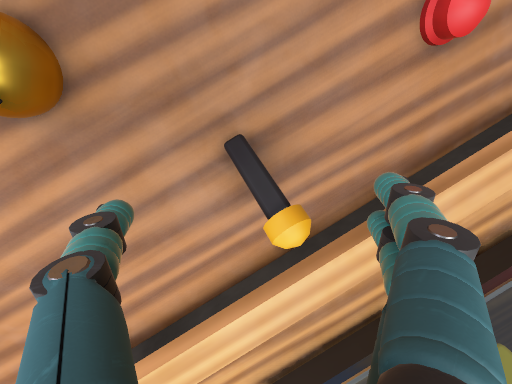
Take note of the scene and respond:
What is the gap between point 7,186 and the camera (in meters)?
0.188

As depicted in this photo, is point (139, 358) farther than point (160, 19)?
Yes

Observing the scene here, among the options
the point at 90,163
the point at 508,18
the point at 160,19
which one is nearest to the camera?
the point at 160,19

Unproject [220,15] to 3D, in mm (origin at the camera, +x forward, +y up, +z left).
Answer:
(177, 138, 28)

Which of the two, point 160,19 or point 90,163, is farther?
point 90,163

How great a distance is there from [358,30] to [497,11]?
16.5cm

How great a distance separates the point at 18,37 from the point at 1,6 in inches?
1.25

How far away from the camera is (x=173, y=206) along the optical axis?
234mm

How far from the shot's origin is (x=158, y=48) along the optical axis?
0.577ft

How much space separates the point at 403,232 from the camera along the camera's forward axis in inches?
3.08

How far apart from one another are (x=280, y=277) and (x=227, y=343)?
92 mm

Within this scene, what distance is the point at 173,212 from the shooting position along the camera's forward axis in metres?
0.237

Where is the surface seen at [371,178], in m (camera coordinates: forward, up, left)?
(0.288, 0.017, -0.147)

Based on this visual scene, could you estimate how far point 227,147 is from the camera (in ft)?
0.686

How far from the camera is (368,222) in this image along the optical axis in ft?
0.426

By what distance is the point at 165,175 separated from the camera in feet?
0.716

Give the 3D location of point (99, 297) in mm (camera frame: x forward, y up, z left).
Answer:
(65, -30, 45)

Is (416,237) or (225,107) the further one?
(225,107)

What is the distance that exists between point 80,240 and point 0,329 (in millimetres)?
284

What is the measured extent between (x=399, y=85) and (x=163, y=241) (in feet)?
1.002

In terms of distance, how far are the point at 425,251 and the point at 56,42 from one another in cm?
24.2

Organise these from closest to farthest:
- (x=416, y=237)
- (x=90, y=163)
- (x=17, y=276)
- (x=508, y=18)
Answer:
(x=416, y=237), (x=90, y=163), (x=17, y=276), (x=508, y=18)

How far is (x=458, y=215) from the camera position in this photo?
10.26 inches
